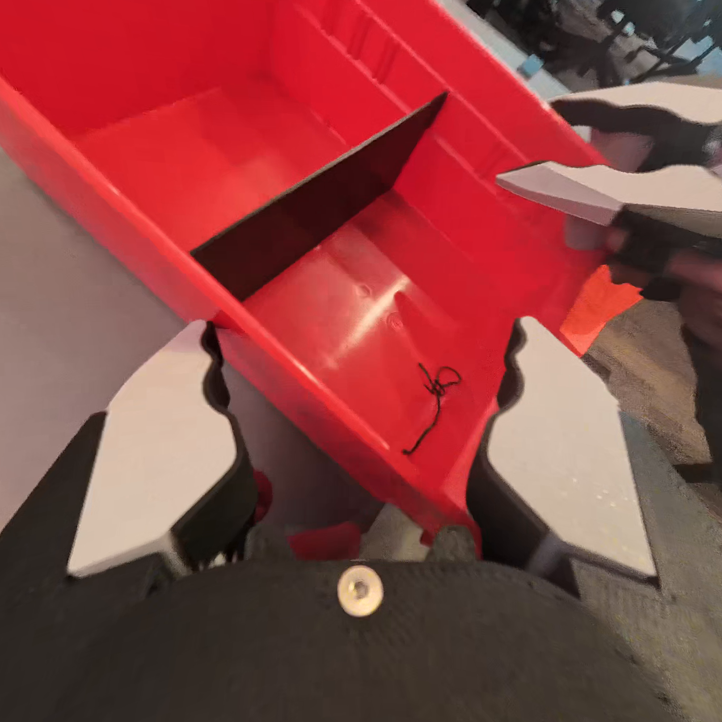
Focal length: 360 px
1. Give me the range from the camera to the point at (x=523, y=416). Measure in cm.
8.1 cm
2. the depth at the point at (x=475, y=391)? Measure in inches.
9.4 in
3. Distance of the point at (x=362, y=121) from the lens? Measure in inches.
9.9 in
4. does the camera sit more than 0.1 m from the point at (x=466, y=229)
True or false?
true
